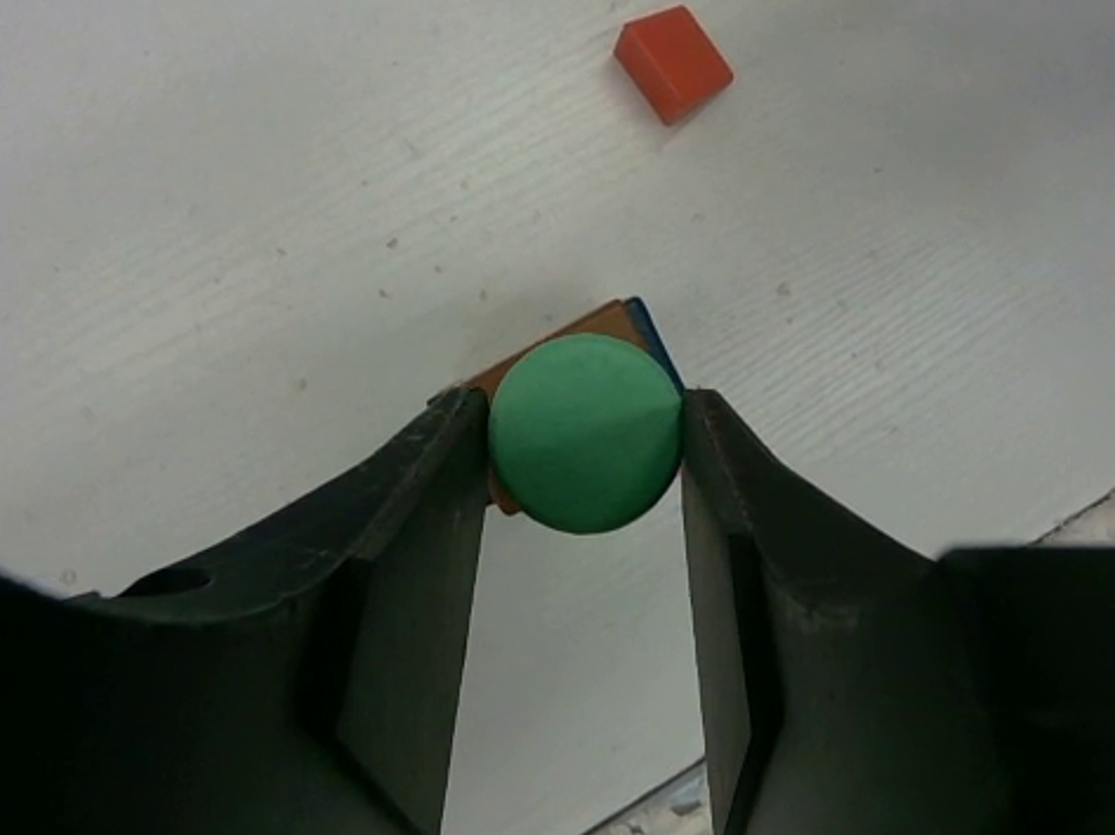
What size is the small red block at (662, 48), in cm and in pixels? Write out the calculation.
Actual span ≈ 3.0 cm
Opposite edges: (641, 18), (702, 103)
Apparent span = √((702 - 641)² + (103 - 18)²) = 105 px
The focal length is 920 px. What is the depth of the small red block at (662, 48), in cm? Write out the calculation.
Distance from the camera = focal length · actual span / apparent span = 920 · 3.0 / 105 = 26.3 cm
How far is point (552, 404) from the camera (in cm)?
13.9
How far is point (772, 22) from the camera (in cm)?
29.5
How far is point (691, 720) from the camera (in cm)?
28.2
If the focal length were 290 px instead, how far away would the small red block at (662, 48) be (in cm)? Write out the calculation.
Distance from the camera = focal length · actual span / apparent span = 290 · 3.0 / 105 = 8.3 cm
